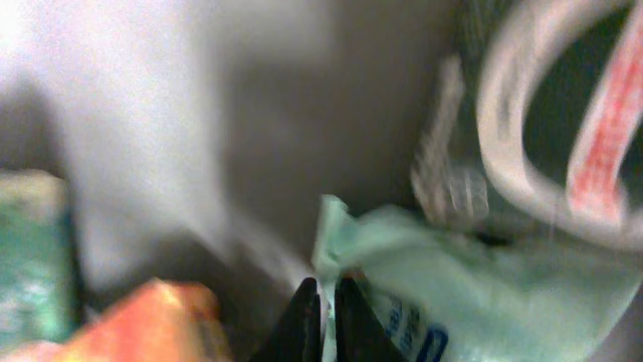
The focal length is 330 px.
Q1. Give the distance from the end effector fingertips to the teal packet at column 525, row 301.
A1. 5.4 cm.

